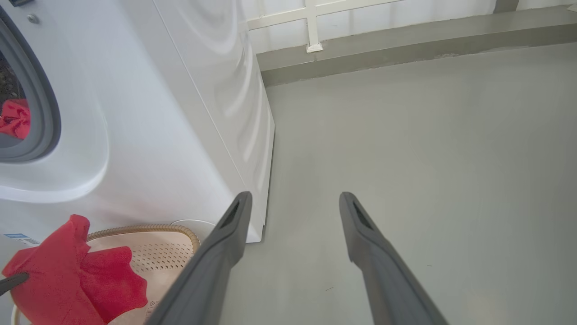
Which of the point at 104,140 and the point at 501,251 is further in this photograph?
the point at 501,251

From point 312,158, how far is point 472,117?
1.625 feet

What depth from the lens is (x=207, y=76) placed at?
306mm

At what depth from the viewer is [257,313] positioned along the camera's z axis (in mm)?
407

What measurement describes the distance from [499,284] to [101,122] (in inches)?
25.04

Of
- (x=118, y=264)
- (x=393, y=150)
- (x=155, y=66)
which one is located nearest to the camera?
(x=155, y=66)

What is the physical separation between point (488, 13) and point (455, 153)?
1.040m

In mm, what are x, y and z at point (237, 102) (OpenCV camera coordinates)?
(-94, -150, 425)

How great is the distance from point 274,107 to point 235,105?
52.9 cm

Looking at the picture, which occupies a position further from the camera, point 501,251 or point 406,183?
point 406,183

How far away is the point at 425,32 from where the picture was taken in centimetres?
96.9

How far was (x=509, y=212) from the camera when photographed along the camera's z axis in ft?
1.419

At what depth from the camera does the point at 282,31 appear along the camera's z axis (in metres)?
1.082

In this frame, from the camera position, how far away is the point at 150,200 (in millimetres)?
361

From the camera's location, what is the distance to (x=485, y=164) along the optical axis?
0.522 metres

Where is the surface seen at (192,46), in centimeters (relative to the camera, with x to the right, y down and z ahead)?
(-11.8, -16.8, 27.4)

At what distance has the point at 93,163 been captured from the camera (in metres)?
0.323
